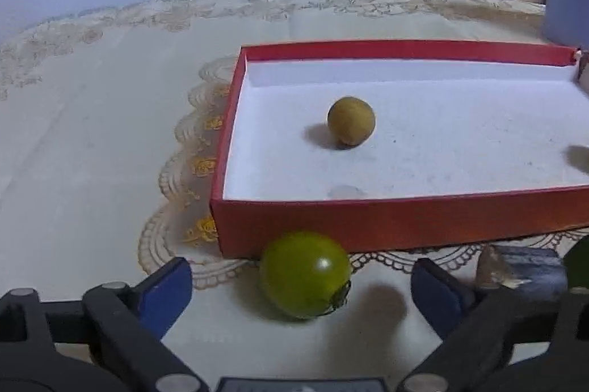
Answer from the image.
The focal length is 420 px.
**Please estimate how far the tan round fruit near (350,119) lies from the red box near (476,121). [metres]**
~0.100 m

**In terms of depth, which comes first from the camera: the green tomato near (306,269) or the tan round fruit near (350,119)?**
the green tomato

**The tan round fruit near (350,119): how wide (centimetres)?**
~2.7 cm

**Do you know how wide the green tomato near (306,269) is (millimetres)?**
~33 mm

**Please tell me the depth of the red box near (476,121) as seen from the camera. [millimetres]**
~275 mm

